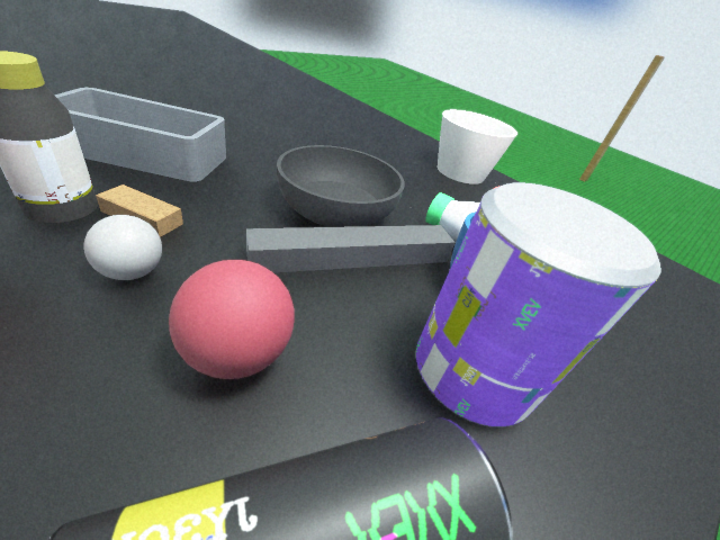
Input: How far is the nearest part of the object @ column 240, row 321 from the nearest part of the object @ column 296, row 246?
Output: 0.04 meters
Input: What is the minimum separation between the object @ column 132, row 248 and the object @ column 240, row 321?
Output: 0.05 meters
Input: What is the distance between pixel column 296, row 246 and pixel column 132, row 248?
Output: 0.10 meters
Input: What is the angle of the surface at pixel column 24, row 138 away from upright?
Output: 1°
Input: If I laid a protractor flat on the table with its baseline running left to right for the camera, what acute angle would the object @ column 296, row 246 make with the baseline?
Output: 18°
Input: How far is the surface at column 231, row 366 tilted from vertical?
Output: 0°
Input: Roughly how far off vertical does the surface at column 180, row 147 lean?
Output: 0°
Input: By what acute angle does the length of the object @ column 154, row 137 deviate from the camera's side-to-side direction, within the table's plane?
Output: 7°
